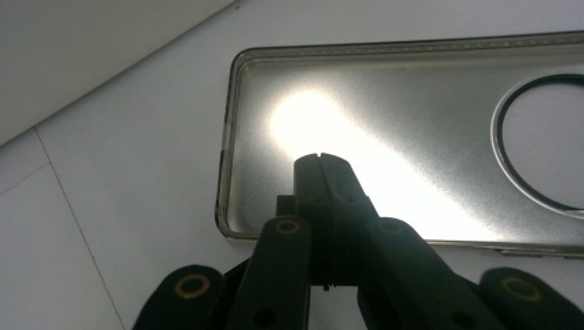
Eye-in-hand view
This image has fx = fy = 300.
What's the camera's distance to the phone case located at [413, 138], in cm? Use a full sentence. The phone case located at [413, 138] lies at roughly 11.2 cm from the camera.
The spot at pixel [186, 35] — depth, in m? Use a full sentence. The z-distance from the camera to the spot at pixel [186, 35] is 0.136 m.
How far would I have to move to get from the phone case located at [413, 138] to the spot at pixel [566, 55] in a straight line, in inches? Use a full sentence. Between the phone case located at [413, 138] and the spot at pixel [566, 55], the distance is 2.6 in.
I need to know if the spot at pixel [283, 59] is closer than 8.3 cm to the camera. no
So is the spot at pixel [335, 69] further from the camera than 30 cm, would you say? no
